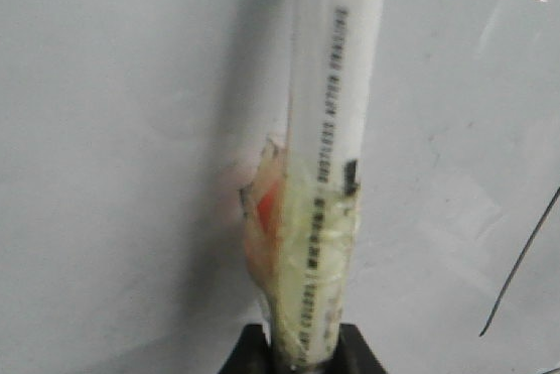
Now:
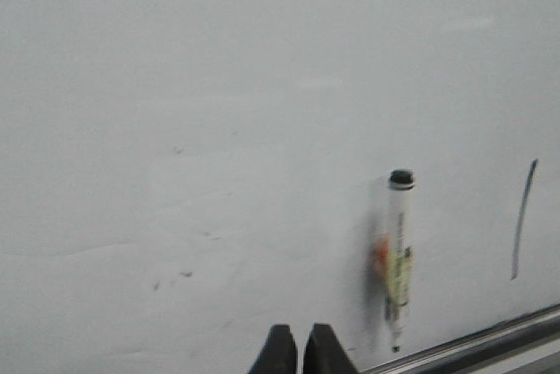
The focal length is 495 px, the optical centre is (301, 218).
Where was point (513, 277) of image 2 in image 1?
[480, 334]
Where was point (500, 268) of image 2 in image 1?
[470, 314]
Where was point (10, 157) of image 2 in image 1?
out of view
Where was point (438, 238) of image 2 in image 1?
[396, 223]
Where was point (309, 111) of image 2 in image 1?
out of view
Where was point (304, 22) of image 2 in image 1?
out of view
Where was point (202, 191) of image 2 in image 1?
out of view
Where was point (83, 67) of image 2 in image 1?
out of view
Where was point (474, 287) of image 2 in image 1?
[419, 343]
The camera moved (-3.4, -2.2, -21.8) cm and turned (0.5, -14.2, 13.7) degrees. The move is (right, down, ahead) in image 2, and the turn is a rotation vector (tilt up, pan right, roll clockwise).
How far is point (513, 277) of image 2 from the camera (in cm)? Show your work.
Same point in image 1: (480, 334)
Lens distortion: small
Corrected for the turn = (480, 334) rotated by (-0.5, 14.2, -13.7) degrees = (663, 287)
Disparity in x = 663 - 513 = 150 px
Pixels from centre = 663 - 301 = 362 px
Depth = (focal length · move right - pixels from centre · move ahead) / disparity = (495 · (-3.4) - 362 · (-21.8)) / 150 = (-1683 - (-7891.6)) / 150 = 6208.6 / 150 = 41.4 cm
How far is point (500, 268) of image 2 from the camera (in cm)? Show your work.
Same point in image 1: (470, 314)
Lens distortion: small
Corrected for the turn = (470, 314) rotated by (-0.5, 14.2, -13.7) degrees = (645, 267)
Disparity in x = 645 - 500 = 145 px
Pixels from centre = 645 - 301 = 344 px
Depth = (focal length · move right - pixels from centre · move ahead) / disparity = (495 · (-3.4) - 344 · (-21.8)) / 145 = (-1683 - (-7499.2)) / 145 = 5816.2 / 145 = 40.1 cm
